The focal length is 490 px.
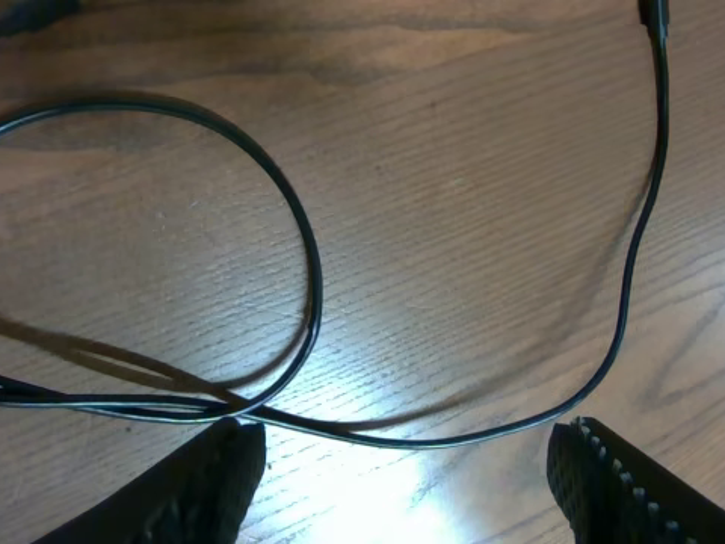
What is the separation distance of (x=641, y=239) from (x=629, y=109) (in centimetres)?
7.3

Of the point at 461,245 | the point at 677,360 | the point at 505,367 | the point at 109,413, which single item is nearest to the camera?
the point at 109,413

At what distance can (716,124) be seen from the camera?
0.270 meters

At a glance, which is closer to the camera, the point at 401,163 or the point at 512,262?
the point at 401,163

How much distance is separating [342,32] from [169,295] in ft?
0.415

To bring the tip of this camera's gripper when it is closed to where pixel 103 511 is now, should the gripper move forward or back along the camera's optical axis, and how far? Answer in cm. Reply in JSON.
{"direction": "back", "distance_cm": 3.3}

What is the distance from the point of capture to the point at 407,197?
0.729ft

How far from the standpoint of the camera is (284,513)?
0.761 ft

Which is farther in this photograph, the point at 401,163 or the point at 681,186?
the point at 681,186

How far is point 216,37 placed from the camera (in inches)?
7.45

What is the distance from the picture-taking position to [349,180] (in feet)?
0.700

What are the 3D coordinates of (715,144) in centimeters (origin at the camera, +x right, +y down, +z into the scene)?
(21.1, -7.6, 27.2)

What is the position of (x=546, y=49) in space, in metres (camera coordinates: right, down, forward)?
(0.089, -0.108, 0.229)

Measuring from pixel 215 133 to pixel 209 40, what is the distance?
34mm

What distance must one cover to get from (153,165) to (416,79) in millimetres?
113

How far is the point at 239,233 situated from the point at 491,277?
0.122 metres

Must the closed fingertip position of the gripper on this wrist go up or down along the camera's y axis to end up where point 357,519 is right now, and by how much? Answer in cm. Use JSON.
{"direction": "down", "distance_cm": 8.9}

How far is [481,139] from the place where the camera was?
228 mm

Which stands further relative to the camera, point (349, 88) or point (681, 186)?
point (681, 186)

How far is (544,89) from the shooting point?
0.233 meters

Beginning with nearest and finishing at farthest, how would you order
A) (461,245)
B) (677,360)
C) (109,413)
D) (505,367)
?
(109,413) → (461,245) → (505,367) → (677,360)

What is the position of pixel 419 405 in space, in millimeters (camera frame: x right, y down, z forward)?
(29, 67, 243)

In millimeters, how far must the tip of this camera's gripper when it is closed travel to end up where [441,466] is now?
176

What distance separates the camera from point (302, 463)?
0.230m

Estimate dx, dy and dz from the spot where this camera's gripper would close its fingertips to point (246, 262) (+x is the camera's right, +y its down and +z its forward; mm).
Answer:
(-55, -38, 112)

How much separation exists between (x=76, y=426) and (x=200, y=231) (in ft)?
0.292

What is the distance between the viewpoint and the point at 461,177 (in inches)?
8.99
